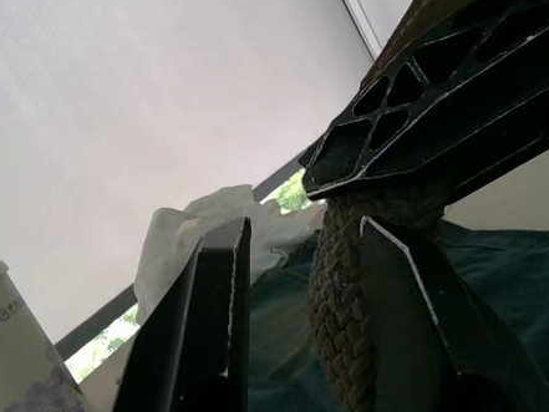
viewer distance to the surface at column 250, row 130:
111.8 cm
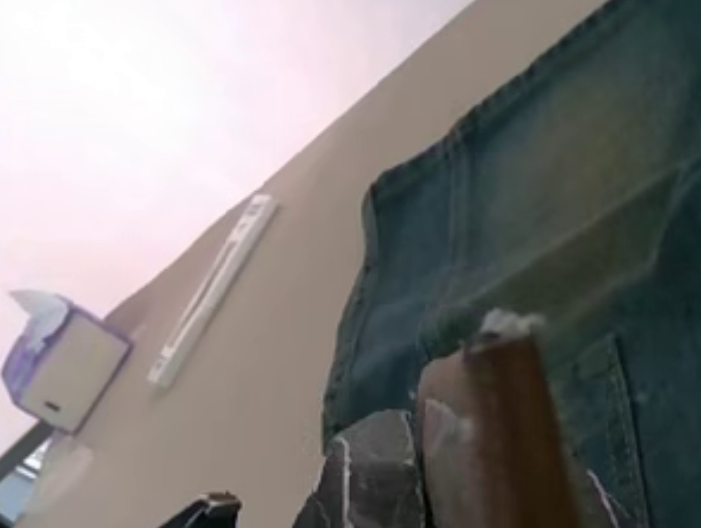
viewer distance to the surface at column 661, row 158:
35.6 cm
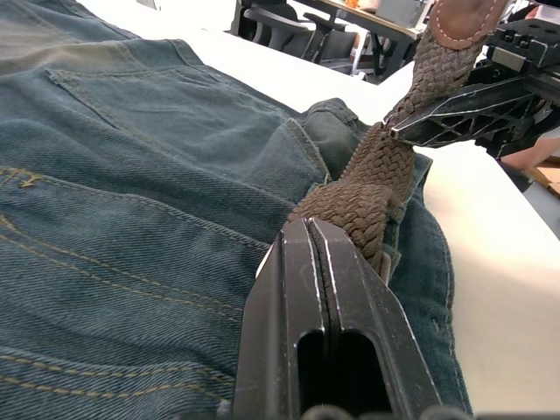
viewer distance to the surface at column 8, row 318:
11.0 cm
